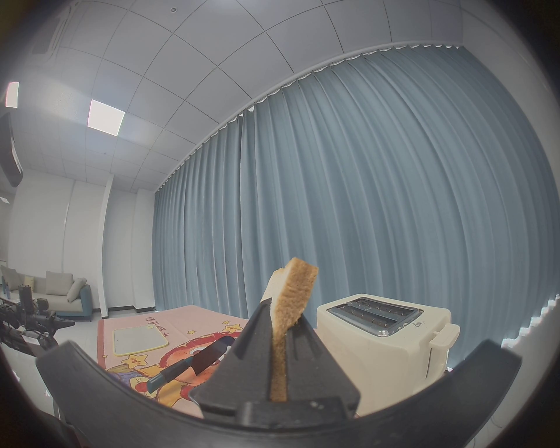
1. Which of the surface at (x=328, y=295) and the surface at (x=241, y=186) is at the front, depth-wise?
surface at (x=328, y=295)
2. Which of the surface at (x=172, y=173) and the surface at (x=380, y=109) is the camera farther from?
surface at (x=172, y=173)
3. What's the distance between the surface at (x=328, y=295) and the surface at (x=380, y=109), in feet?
4.6
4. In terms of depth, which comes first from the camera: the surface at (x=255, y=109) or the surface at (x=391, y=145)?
surface at (x=391, y=145)
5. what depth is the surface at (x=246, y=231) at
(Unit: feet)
4.2
